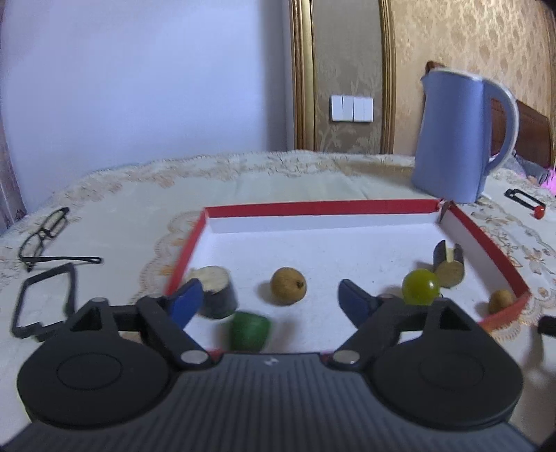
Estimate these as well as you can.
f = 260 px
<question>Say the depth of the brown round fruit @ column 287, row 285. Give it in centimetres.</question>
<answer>19.2</answer>
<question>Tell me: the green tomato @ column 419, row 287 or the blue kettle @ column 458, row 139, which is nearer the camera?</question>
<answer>green tomato</answer>
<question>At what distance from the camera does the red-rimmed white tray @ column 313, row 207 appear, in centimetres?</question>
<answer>29.2</answer>
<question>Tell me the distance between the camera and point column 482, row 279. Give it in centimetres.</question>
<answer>20.0</answer>
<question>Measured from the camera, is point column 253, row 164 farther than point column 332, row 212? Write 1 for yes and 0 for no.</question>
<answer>1</answer>
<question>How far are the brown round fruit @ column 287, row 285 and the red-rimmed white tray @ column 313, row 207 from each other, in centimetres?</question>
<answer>12.4</answer>
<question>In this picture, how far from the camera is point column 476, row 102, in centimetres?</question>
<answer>28.8</answer>
